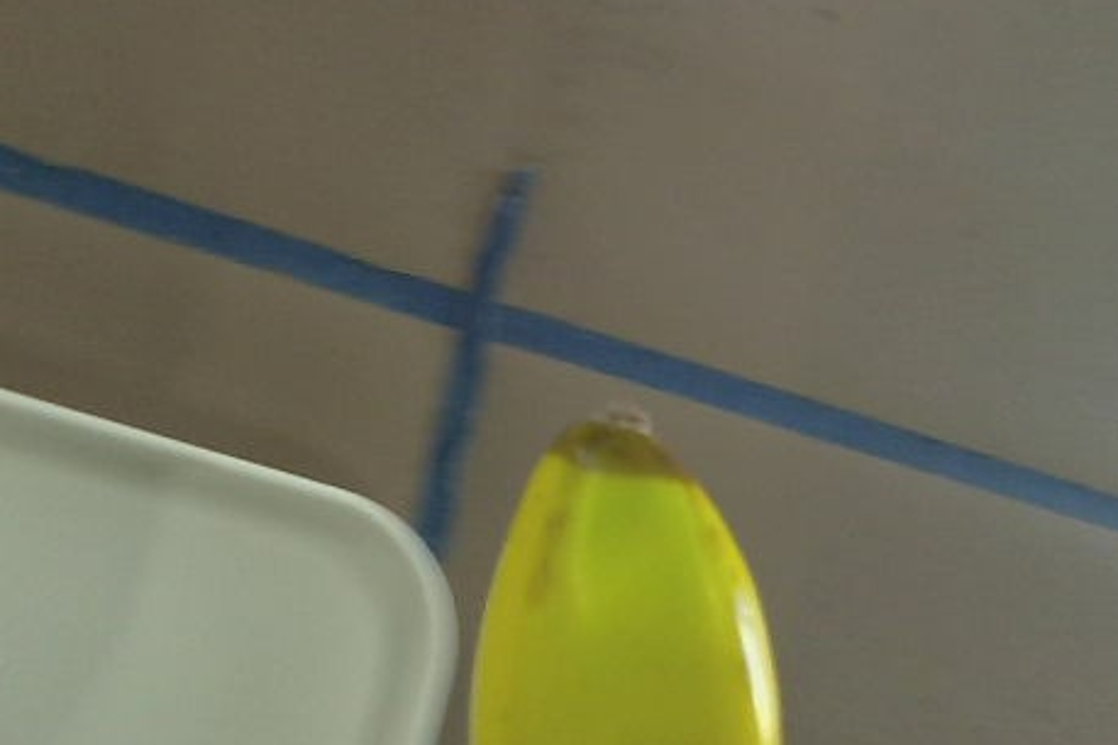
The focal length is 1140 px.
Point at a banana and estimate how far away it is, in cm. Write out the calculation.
Location: (628, 712)
Endpoints: (477, 653), (770, 653)
Span in pixels = 770 - 477 = 293 px
Real span: about 3.4 cm
Depth = focal length * real span / span in pixels = 1140 * 3.4 / 293 = 13.2 cm
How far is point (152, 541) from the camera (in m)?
0.263
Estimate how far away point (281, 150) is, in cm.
28.0
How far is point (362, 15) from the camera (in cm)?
28.7
